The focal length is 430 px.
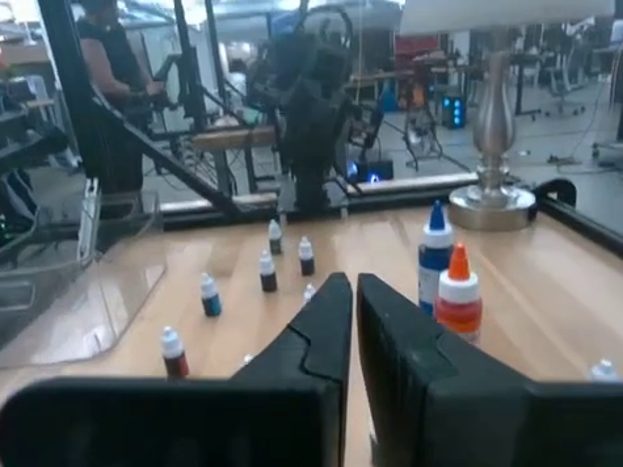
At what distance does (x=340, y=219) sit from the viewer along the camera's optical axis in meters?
0.735

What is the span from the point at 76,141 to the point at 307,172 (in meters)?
0.392

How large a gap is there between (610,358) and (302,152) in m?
0.507

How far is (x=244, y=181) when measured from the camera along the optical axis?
7.531 ft

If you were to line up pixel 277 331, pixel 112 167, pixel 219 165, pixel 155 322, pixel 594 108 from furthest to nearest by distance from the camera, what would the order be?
pixel 594 108 > pixel 219 165 > pixel 112 167 > pixel 155 322 > pixel 277 331

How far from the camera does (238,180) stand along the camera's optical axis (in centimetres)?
226.0

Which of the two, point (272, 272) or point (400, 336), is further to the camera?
point (272, 272)

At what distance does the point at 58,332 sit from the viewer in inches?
15.91

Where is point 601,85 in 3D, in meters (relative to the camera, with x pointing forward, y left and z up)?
(4.016, -2.752, 1.400)

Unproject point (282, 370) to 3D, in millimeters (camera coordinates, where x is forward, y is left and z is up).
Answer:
(62, 4, -20)

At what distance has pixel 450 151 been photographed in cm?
454.0

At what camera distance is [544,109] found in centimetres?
436.9

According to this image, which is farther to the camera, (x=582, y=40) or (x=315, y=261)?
(x=582, y=40)

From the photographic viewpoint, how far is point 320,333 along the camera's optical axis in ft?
0.246

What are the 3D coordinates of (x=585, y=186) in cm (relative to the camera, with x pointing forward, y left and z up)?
(331.8, -214.4, 36.4)

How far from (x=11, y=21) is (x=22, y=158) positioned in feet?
11.027

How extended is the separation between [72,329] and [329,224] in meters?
0.420

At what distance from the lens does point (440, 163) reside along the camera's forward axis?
4163 millimetres

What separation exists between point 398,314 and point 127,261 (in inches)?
17.44

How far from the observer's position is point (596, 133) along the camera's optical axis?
4014 mm

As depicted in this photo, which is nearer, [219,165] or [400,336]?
[400,336]

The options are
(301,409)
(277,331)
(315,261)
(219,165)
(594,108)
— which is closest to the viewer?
(301,409)

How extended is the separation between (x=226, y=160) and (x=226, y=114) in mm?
370
